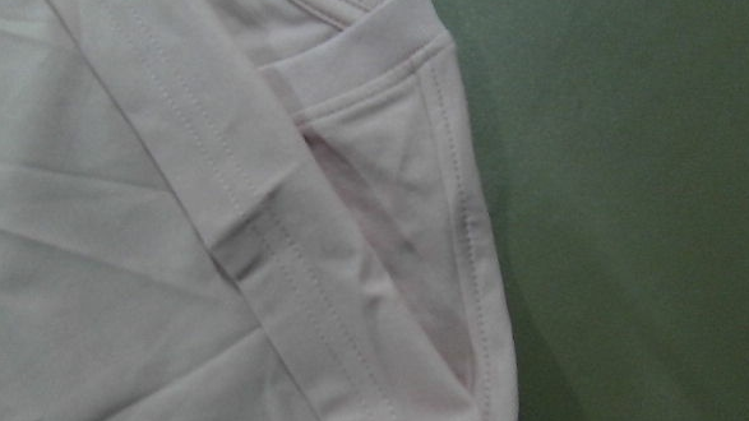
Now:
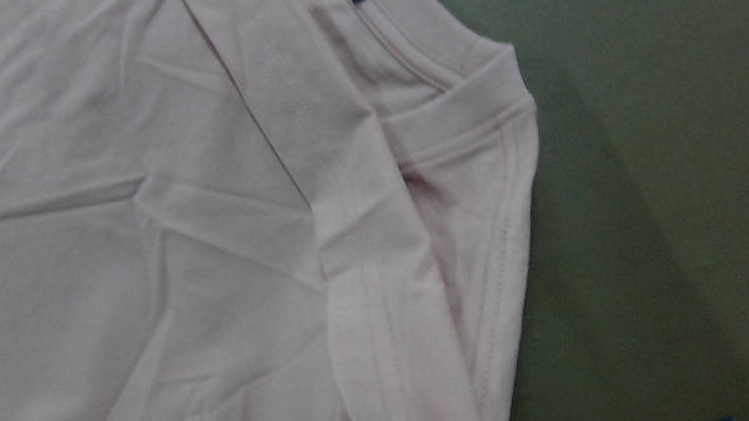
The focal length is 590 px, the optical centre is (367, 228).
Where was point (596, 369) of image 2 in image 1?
out of view
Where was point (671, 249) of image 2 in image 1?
out of view
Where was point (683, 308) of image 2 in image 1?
out of view
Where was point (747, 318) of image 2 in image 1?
out of view
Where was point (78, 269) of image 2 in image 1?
out of view
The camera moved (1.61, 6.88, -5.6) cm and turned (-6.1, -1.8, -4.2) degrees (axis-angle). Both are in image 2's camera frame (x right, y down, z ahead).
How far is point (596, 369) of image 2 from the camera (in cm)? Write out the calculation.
In image 1: out of view, so can't triangulate
Depth ≈ 21.5 cm
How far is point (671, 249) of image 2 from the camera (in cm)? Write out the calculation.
In image 1: out of view, so can't triangulate
Depth ≈ 21.2 cm
